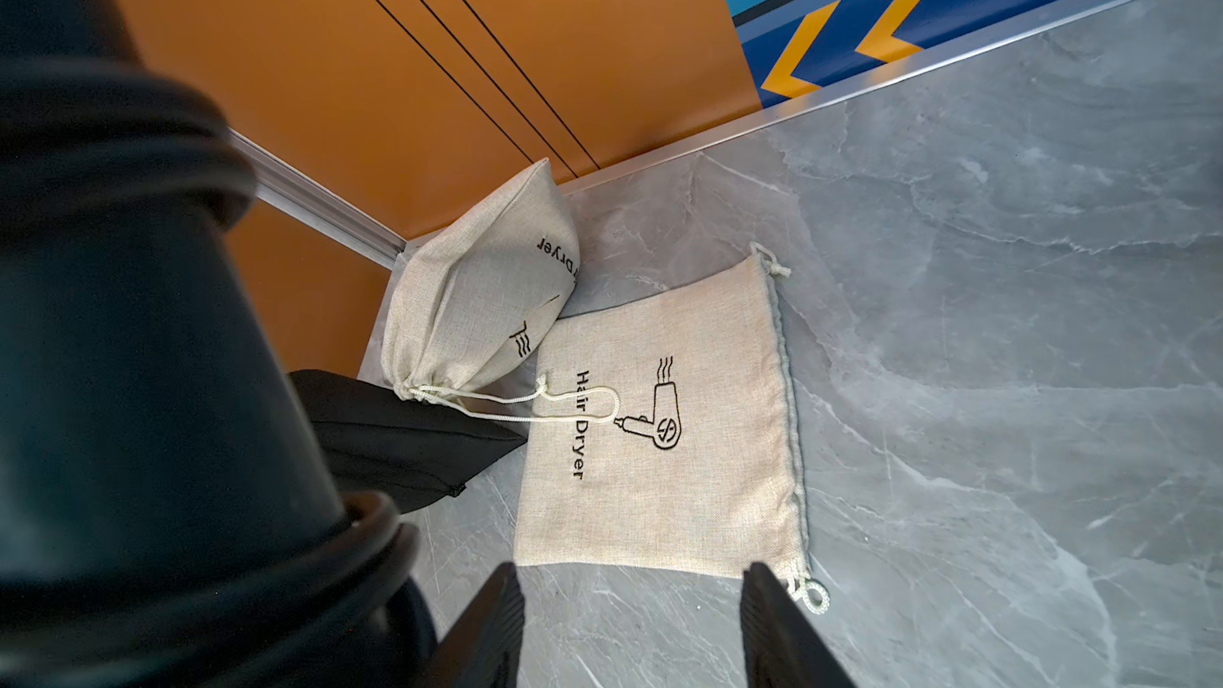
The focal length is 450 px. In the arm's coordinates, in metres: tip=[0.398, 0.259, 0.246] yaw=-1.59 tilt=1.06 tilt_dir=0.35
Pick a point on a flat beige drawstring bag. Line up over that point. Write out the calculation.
Flat beige drawstring bag: at (662, 495)
Spot straight below the gripper: (836, 589)
Offset right in the picture ≈ -0.111 m
Offset up in the picture ≈ 0.056 m
Picture right, in the arm's axes = (cos(yaw), sin(yaw)) = (cos(-1.59), sin(-1.59)) = (-0.019, -1.000)
Picture up, in the arm's axes = (-sin(yaw), cos(yaw)) = (1.000, -0.019)
Move = offset right · picture right + offset up · picture up = -0.111 · (-0.019, -1.000) + 0.056 · (1.000, -0.019) = (0.058, 0.110) m
New position = tip + move = (0.398, 0.259) + (0.058, 0.110) = (0.456, 0.369) m
Distance to move = √(0.058² + 0.110²) = 0.124 m
Lined up before moving (within 0.02 m)? 0.124 ≥ 0.02, so no
